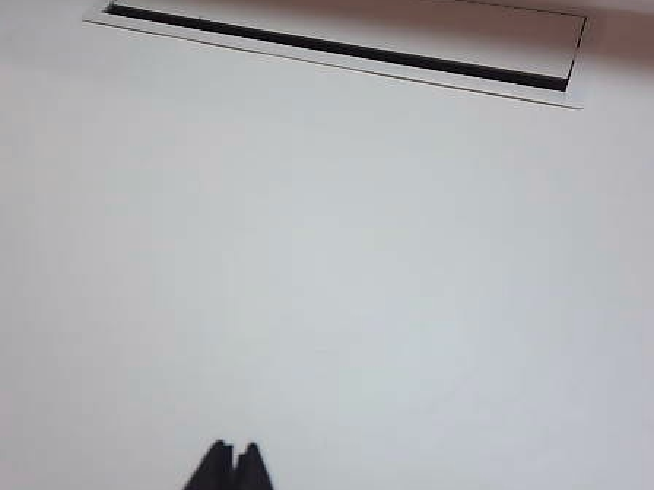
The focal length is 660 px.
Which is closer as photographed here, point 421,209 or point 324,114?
point 421,209

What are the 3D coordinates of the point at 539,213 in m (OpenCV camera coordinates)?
(0.118, -0.018, 0.376)

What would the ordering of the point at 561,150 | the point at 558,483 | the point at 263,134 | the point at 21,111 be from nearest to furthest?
1. the point at 558,483
2. the point at 561,150
3. the point at 263,134
4. the point at 21,111

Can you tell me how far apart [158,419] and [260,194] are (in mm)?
148

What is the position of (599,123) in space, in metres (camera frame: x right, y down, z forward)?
(0.170, -0.077, 0.421)

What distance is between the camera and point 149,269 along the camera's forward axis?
36.7 centimetres

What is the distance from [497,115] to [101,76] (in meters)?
0.290

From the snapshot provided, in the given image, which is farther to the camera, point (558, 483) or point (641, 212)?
point (641, 212)

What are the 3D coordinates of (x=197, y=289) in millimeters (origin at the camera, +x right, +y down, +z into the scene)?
(-70, 24, 356)

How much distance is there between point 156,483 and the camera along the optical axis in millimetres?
290

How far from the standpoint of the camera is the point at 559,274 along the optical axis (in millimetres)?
348

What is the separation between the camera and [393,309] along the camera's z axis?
34.1 cm

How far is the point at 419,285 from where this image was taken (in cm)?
34.9

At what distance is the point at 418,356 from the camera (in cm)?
32.3

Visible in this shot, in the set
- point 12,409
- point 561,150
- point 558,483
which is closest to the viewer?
point 558,483

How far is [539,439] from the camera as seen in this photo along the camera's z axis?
293 mm

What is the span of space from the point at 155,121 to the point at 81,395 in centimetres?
20.6

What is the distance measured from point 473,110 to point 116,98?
0.252m

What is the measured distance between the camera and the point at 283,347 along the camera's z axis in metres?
0.330

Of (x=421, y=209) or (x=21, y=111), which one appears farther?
(x=21, y=111)

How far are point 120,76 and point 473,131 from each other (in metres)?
0.263

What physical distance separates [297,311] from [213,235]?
7.4 centimetres

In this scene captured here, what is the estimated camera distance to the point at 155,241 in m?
0.380
